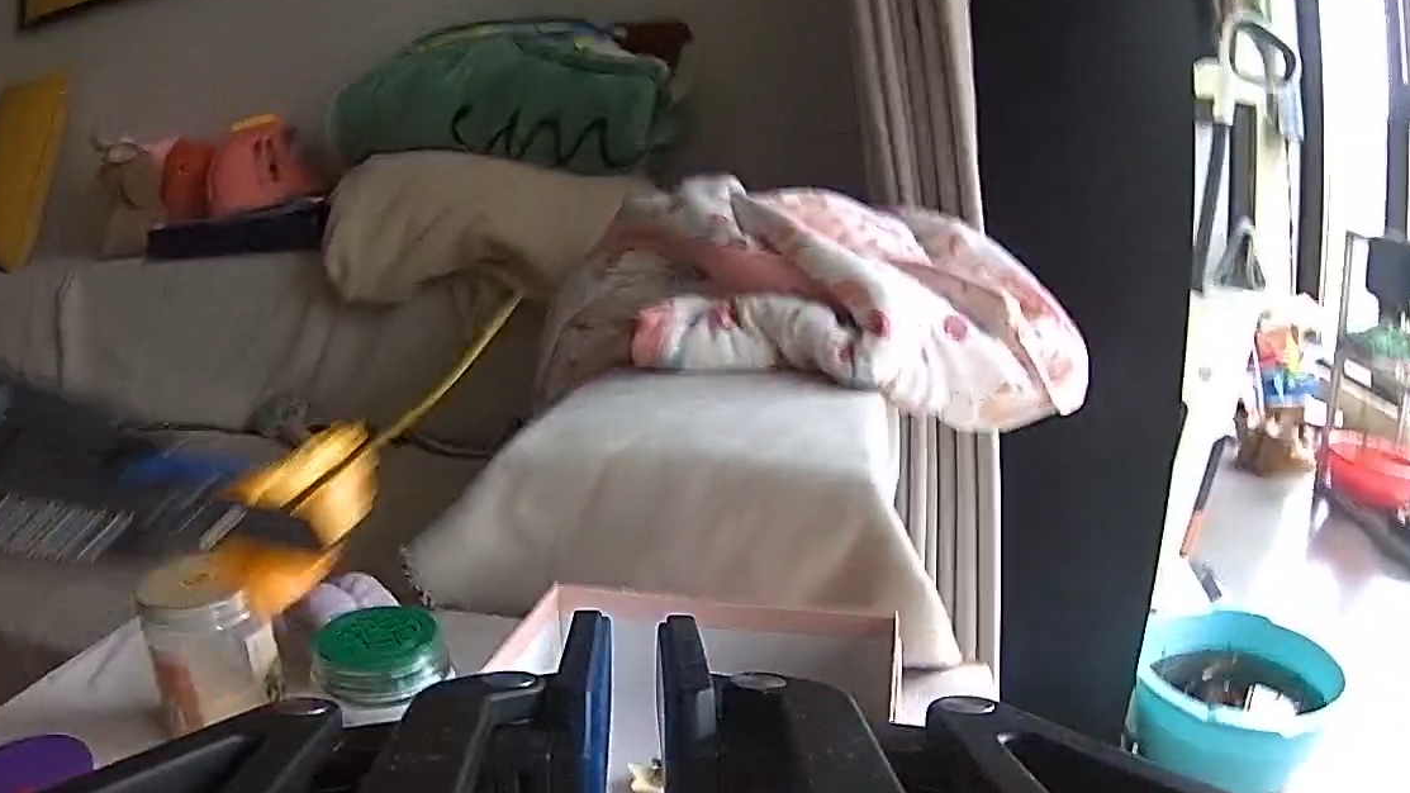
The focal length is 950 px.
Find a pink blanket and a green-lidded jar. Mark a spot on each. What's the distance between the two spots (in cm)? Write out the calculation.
Pink blanket: at (710, 274), depth ≈ 78.4 cm
Green-lidded jar: at (371, 656), depth ≈ 43.3 cm
Offset in the image plane ≈ 30.1 cm
Depth offset = 78.4 - 43.3 = 35.1 cm
Distance = √(offset in the image plane² + depth offset²) = √(30.1² + 35.1²) = 46.2 cm
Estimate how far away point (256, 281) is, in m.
1.32
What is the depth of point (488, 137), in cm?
116.9
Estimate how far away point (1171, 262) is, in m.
0.96
